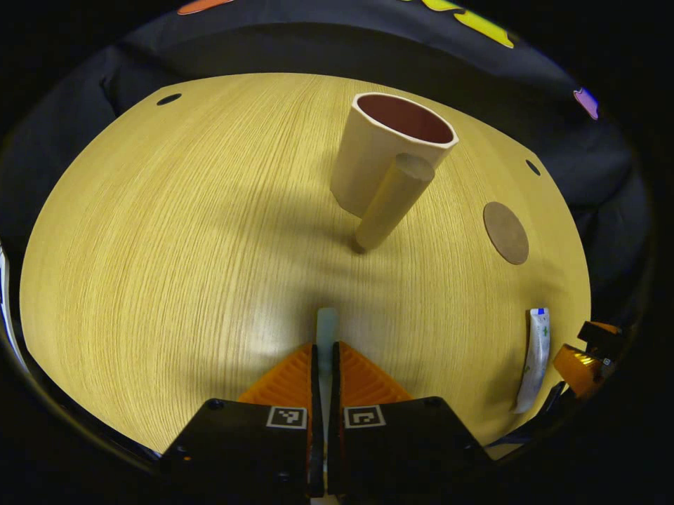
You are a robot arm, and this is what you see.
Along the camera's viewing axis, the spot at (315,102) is 274mm out.
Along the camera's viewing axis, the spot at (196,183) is 184mm out.
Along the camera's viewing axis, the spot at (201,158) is 198mm out.
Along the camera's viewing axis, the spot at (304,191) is 198mm out.
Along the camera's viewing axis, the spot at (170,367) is 116mm out.
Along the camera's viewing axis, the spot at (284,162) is 210mm out.
